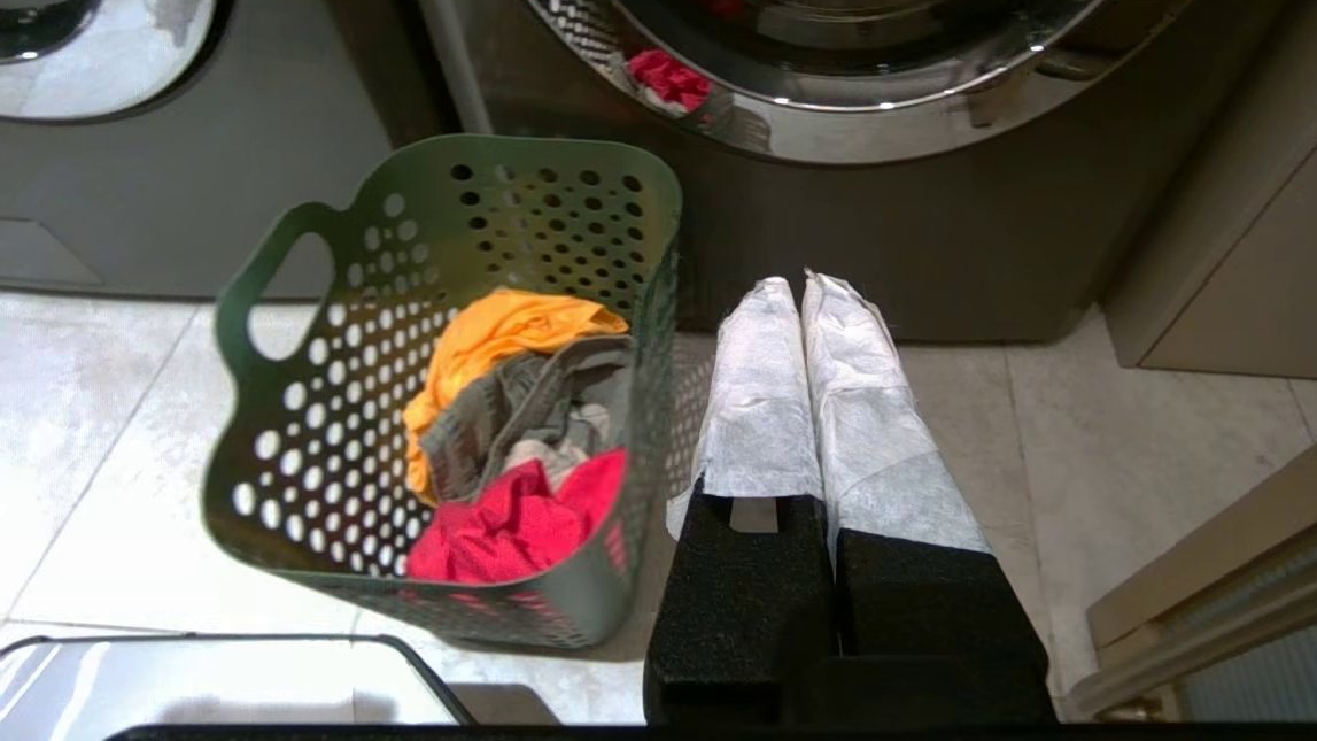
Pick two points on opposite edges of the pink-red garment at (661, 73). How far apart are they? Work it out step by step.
Actual size ~ 6.5 cm
Edges: (634, 56), (703, 101)
Size in the image = sqrt((703 - 634)**2 + (101 - 56)**2) = 82 px
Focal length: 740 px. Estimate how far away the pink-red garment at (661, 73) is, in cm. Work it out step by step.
Distance from the camera = focal length * actual size / size in the image = 740 * 6.5 / 82 = 58.7 cm
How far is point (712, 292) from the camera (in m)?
0.85
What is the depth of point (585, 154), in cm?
66.2
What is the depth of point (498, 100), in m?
0.66
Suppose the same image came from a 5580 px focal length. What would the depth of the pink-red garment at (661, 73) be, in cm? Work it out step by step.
Distance from the camera = focal length * actual size / size in the image = 5580 * 6.5 / 82 = 442.3 cm
